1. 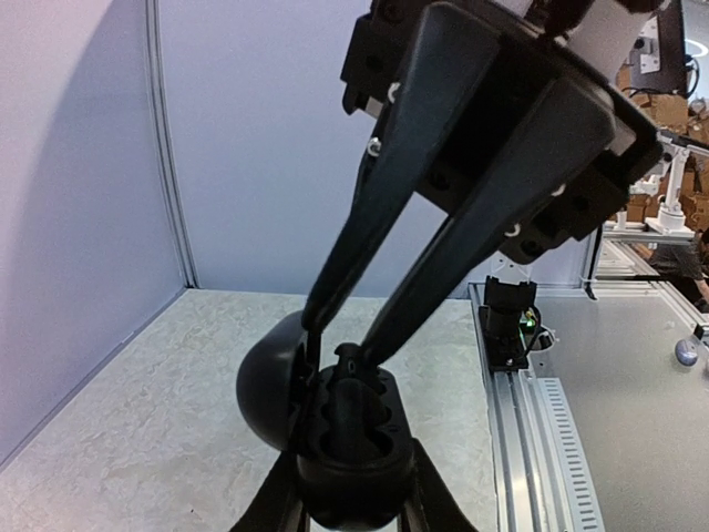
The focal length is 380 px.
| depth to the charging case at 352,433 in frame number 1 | 7 centimeters |
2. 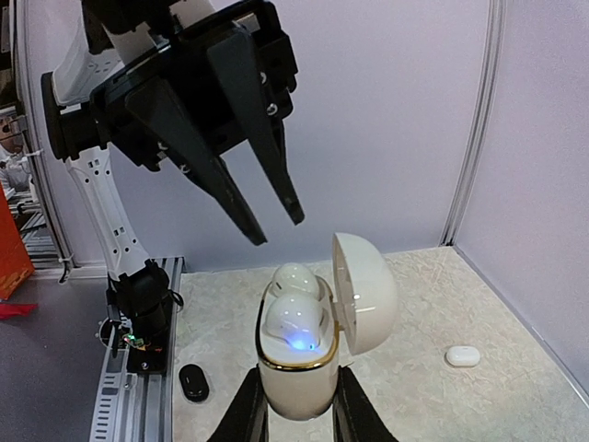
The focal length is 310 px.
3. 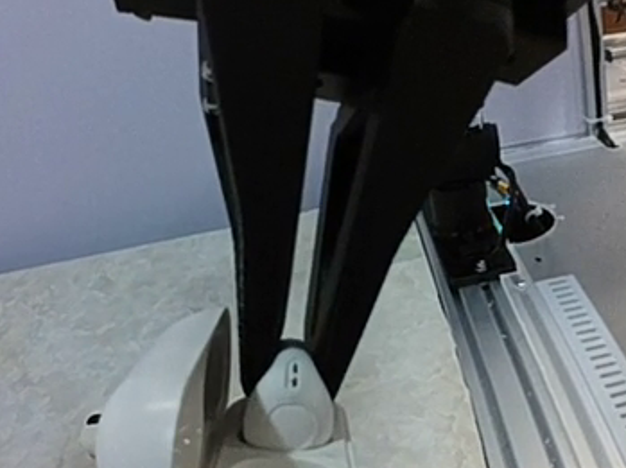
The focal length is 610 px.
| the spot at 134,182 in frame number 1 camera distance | 77 centimeters |
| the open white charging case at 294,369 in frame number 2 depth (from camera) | 7 centimeters |
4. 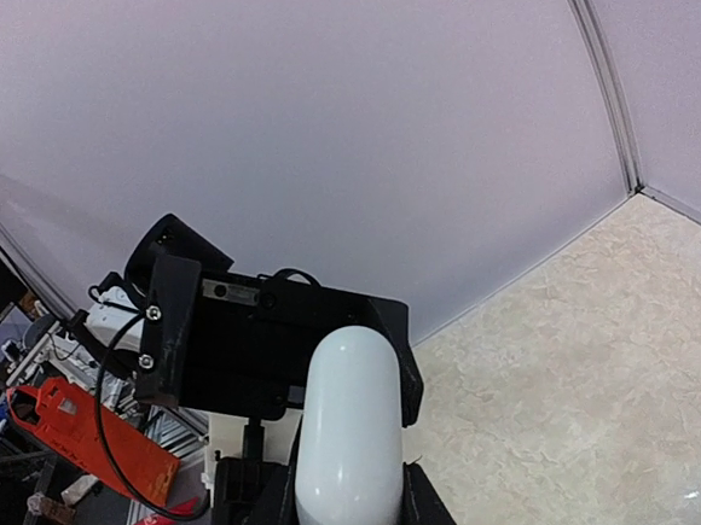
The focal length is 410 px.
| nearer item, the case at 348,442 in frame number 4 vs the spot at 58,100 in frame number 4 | The case at 348,442 in frame number 4 |
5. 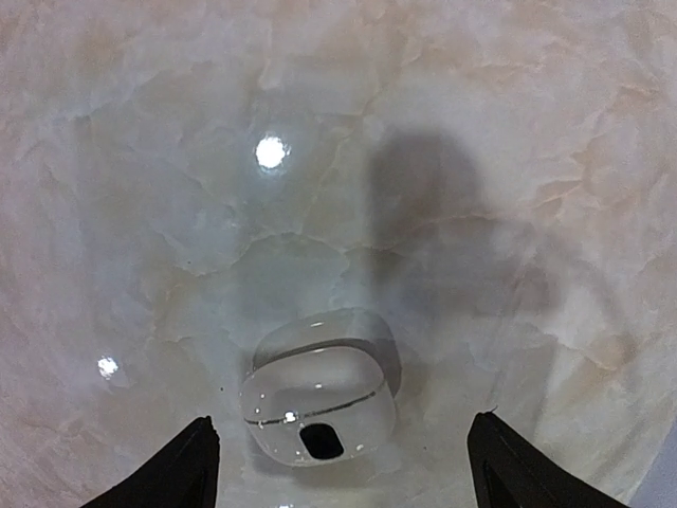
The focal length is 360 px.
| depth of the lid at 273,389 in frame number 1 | 6 centimeters |
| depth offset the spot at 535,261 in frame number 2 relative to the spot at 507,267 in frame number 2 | -8 centimeters |
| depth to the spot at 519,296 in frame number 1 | 57 centimeters |
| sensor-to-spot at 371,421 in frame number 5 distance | 12 centimeters |
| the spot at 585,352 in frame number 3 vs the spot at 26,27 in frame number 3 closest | The spot at 585,352 in frame number 3 |
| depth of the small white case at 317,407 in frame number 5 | 12 centimeters |
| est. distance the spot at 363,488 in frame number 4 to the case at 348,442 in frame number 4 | 1 centimeter |
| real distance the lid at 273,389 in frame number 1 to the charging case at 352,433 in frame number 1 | 2 centimeters |
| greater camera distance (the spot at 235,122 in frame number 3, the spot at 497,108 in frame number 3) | The spot at 497,108 in frame number 3 |
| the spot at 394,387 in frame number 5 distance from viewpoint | 14 centimeters |
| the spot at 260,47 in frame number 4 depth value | 50 centimeters |
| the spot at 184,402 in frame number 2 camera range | 40 centimeters |
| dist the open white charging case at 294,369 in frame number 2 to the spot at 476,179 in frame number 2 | 83 centimeters |
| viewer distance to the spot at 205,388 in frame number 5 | 14 centimeters |
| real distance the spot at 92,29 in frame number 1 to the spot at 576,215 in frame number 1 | 90 centimeters |
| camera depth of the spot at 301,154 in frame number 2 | 64 centimeters |
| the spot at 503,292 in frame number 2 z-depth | 65 centimeters |
